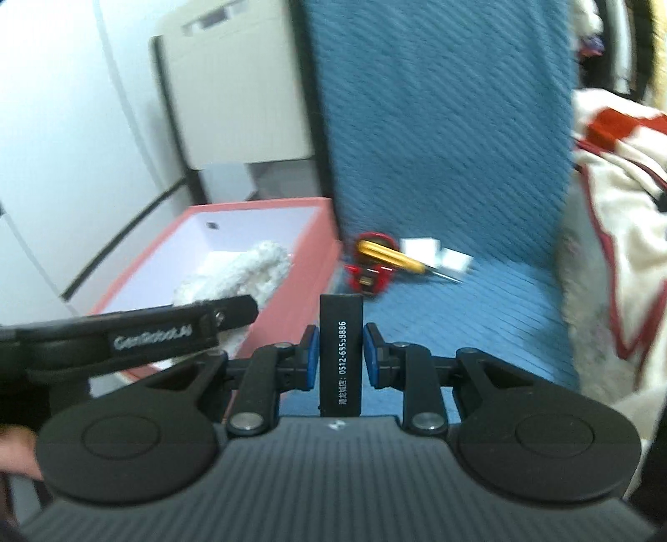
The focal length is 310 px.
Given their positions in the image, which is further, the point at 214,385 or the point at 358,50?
the point at 358,50

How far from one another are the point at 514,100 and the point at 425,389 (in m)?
0.378

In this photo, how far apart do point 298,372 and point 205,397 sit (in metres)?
0.033

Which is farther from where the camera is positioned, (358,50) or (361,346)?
(358,50)

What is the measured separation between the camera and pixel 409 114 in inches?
13.73

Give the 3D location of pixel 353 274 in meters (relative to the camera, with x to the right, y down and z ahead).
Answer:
(0.027, 0.003, 0.476)

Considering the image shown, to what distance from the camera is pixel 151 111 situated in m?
0.628

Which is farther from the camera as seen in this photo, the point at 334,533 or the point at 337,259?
the point at 337,259

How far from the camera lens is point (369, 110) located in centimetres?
36.0

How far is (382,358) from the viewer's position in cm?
10.3

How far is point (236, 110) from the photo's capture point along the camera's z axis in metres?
0.436

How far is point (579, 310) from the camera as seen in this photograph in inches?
11.89

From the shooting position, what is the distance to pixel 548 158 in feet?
1.007

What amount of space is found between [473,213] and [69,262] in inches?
30.50

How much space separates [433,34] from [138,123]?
0.694 meters

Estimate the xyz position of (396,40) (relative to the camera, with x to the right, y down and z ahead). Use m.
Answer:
(0.075, -0.286, 0.301)

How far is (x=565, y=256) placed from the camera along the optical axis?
1.180 ft

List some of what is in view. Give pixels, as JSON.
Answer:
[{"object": "box", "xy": [316, 249]}, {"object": "blue cloth", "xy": [479, 317]}]
